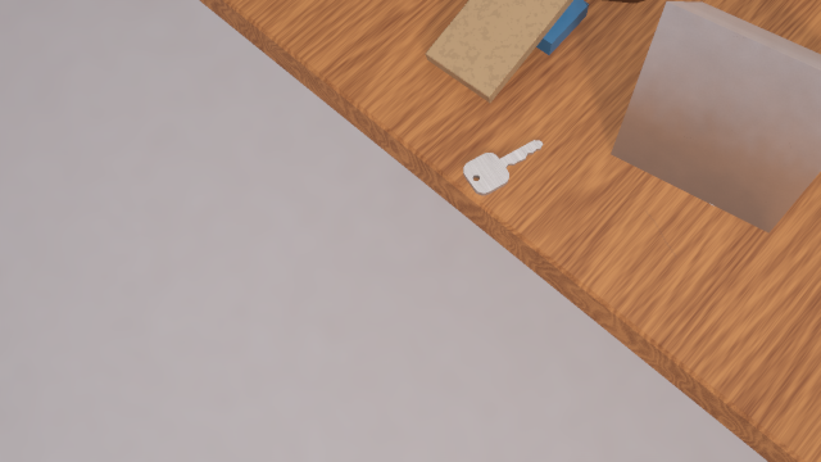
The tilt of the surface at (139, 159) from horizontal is 0°.
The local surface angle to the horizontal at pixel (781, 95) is 90°.
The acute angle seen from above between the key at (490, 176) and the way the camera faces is 63°.
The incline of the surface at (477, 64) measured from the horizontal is 13°.
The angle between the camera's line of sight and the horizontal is 66°.
